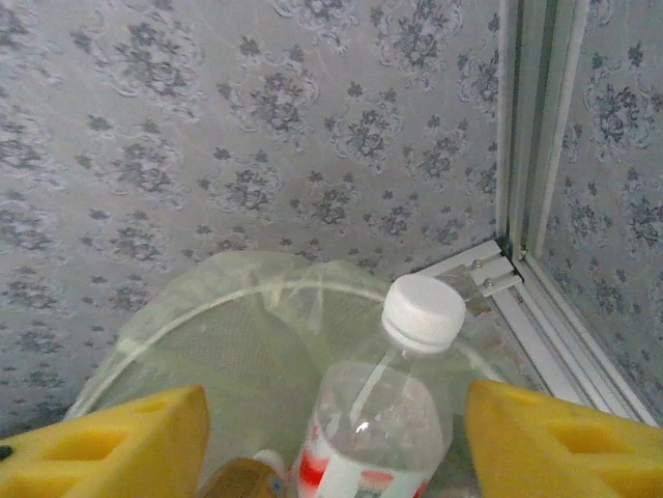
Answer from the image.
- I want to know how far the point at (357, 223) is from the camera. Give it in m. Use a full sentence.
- The point at (357, 223) appears at a camera distance of 0.434 m.
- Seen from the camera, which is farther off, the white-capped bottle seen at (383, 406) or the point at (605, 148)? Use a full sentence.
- Out of the white-capped bottle seen at (383, 406) and the point at (605, 148), the one further from the camera is the point at (605, 148).
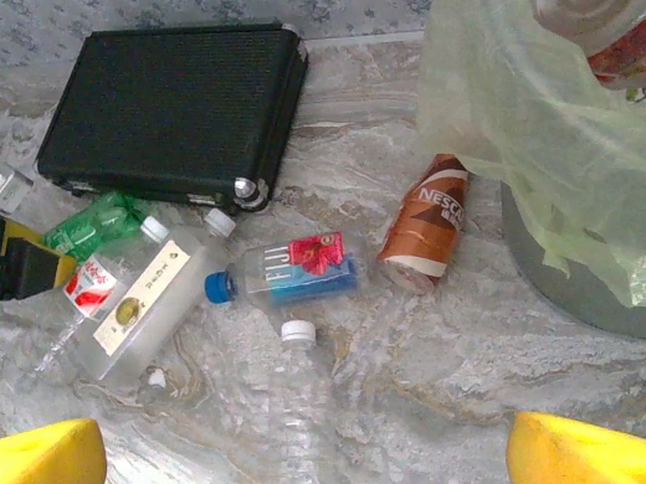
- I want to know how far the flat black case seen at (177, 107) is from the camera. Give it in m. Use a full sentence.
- The flat black case seen at (177, 107) appears at a camera distance of 0.528 m.
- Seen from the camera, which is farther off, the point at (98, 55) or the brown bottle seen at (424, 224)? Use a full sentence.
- Out of the point at (98, 55) and the brown bottle seen at (424, 224), the one further from the camera is the point at (98, 55).
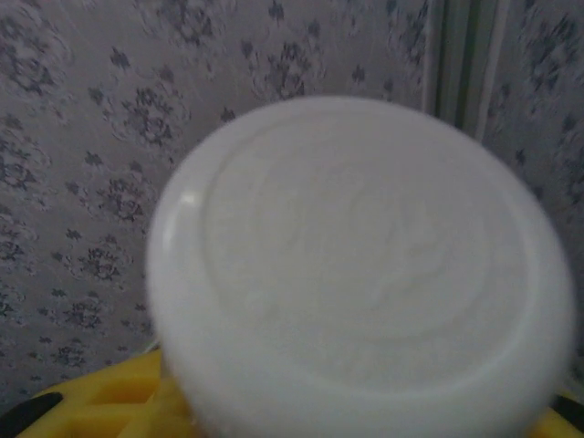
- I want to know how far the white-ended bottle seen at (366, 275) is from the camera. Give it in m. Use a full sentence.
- The white-ended bottle seen at (366, 275) appears at a camera distance of 0.058 m.
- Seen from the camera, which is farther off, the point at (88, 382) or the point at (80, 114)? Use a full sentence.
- Out of the point at (88, 382) and the point at (80, 114), the one further from the camera is the point at (80, 114).
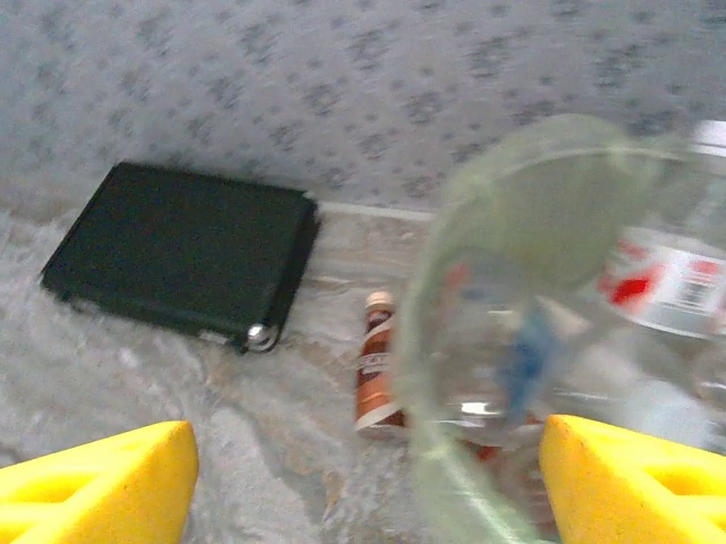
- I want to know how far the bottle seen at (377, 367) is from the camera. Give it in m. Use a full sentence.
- The bottle seen at (377, 367) appears at a camera distance of 0.451 m.
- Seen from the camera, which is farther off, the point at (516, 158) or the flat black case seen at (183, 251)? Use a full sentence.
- Out of the point at (516, 158) and the flat black case seen at (183, 251), the one further from the camera is the flat black case seen at (183, 251).
